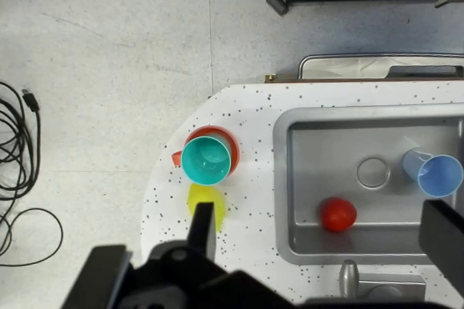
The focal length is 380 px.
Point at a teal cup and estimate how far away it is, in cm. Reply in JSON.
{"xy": [205, 159], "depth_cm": 42.4}
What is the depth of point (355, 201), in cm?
49.1
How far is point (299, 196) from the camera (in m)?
0.494
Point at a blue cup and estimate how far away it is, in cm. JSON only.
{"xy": [440, 176], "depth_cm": 40.8}
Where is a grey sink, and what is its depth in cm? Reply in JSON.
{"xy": [374, 136], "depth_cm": 47.1}
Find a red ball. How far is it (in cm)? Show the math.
Position in the image: (338, 214)
Edge pixels: (319, 215), (357, 215)
Span in pixels = 357 - 319 = 38 px
Physical span ~ 4.6 cm
Distance from the camera = focal length * physical span / span in pixels = 380 * 4.6 / 38 = 46.0 cm
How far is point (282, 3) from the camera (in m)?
0.904
